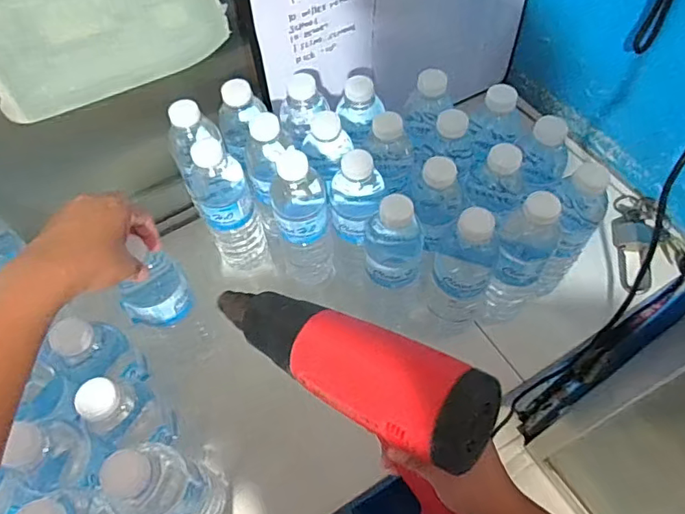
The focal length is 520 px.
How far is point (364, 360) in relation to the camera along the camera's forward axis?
0.39m

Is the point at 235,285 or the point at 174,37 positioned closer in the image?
the point at 174,37

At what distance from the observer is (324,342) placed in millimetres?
411

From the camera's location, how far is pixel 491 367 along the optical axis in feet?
2.02

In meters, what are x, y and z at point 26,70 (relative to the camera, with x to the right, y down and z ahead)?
(-0.295, -0.174, 0.481)

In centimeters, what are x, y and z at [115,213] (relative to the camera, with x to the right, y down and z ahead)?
(-17.8, -3.4, 40.4)

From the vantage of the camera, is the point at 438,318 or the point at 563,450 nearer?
the point at 438,318

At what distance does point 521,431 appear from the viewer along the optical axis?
54.08 inches

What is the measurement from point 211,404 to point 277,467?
0.10 meters

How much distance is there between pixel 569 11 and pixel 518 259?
386mm

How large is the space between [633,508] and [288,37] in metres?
1.40

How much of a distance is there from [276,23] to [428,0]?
0.670ft

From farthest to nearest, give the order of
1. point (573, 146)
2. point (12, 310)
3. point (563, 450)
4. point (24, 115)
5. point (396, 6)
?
point (563, 450), point (573, 146), point (396, 6), point (24, 115), point (12, 310)

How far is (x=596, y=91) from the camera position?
71.3 cm

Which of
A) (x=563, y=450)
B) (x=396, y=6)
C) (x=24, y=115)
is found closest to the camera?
(x=24, y=115)

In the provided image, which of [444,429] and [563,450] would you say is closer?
[444,429]

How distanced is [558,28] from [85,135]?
637 mm

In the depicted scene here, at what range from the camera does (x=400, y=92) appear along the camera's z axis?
72.4 centimetres

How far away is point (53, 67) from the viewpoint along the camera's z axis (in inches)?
19.39

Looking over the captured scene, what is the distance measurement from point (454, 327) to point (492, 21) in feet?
1.42

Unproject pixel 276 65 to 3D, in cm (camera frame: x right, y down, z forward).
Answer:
(-7.7, -22.4, 60.6)

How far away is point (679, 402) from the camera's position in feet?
4.77

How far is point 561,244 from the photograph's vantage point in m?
0.54
